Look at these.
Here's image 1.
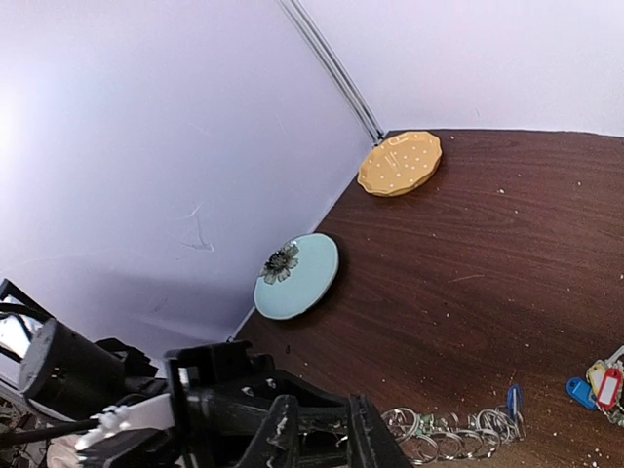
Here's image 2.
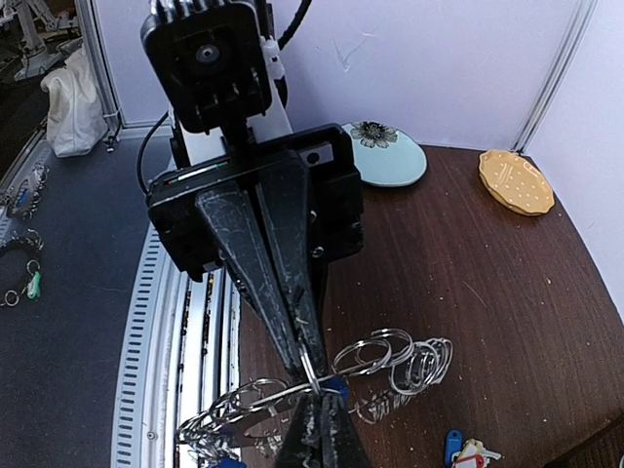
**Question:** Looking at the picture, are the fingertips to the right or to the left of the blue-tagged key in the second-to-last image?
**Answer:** Left.

